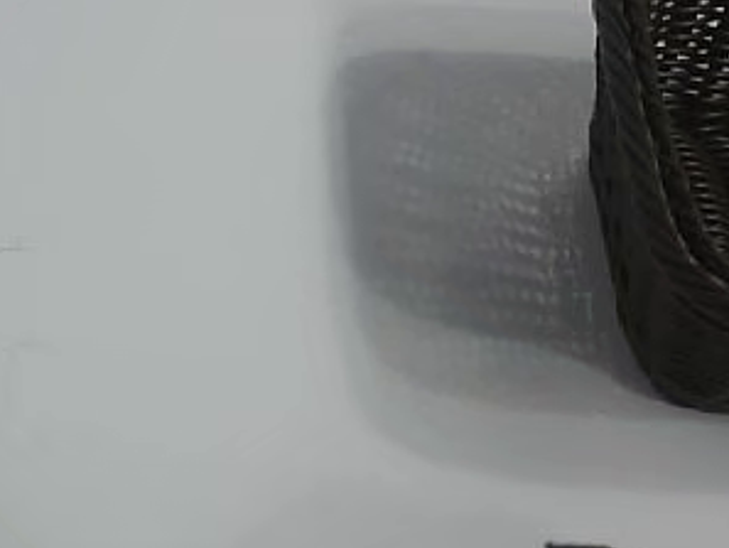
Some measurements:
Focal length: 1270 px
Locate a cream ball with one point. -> I'd need a view that shows the cream ball, and this one doesn't.
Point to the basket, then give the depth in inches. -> 649,224, 15.3 in
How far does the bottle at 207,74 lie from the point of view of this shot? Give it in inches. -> This image doesn't seem to have a bottle in it.
